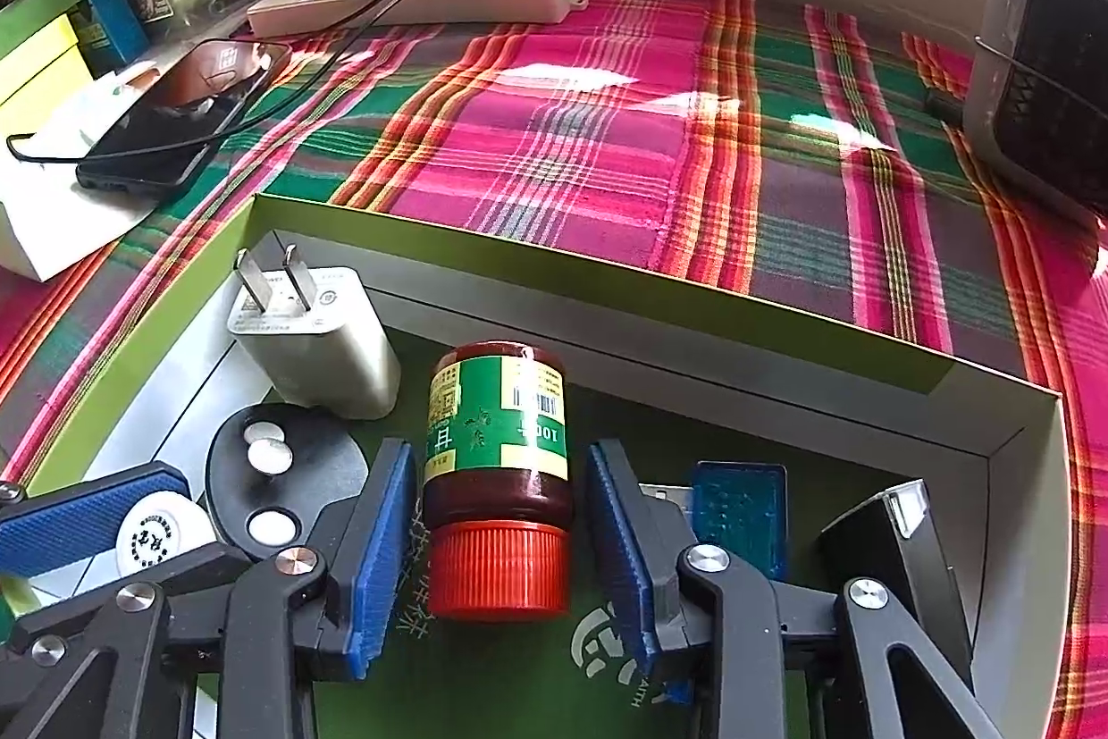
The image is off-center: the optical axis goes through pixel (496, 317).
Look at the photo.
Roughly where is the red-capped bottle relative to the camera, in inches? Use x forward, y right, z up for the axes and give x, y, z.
[4.1, 0.0, -1.1]
